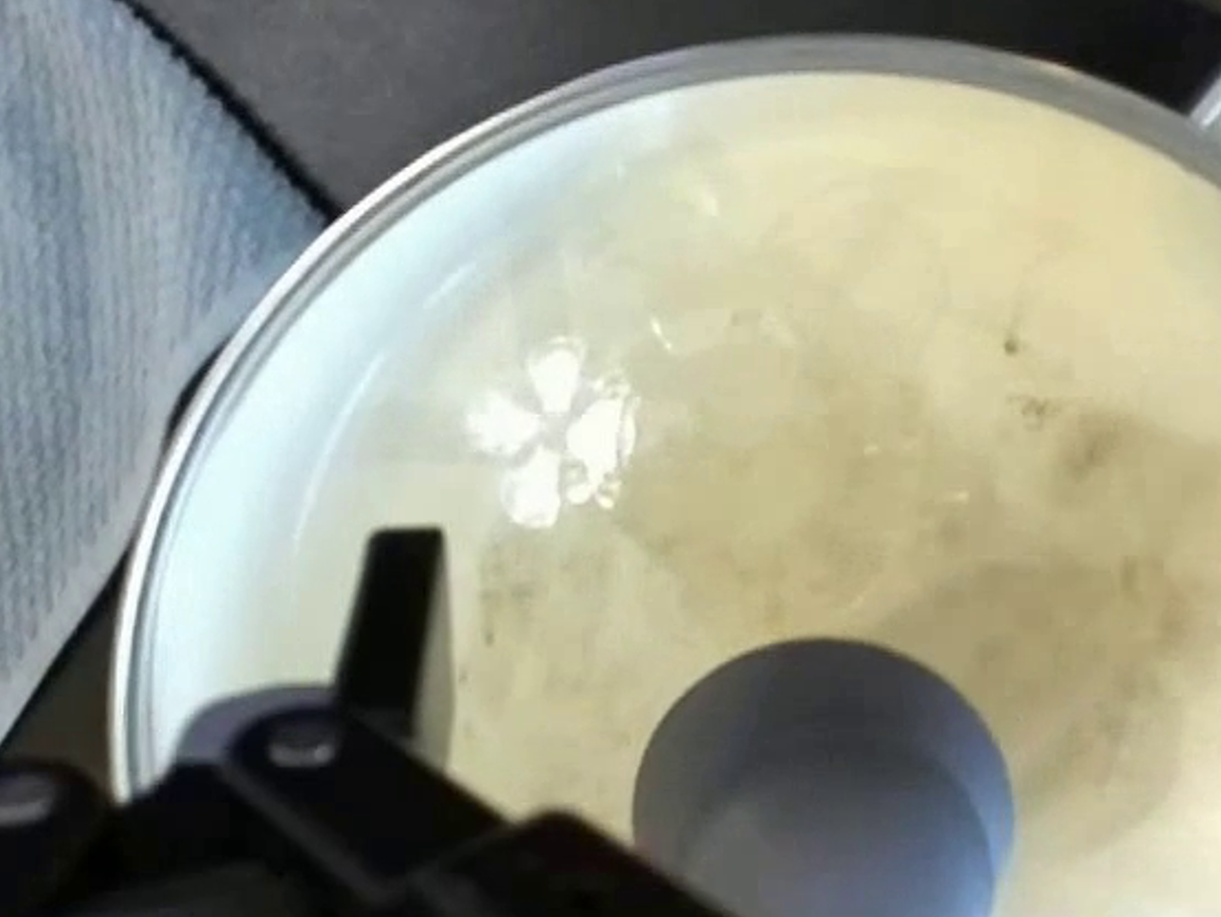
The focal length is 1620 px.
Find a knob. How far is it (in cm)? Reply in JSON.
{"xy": [825, 788], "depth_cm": 25.8}
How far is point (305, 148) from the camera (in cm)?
36.4
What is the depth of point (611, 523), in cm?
37.4
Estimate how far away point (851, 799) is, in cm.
25.7
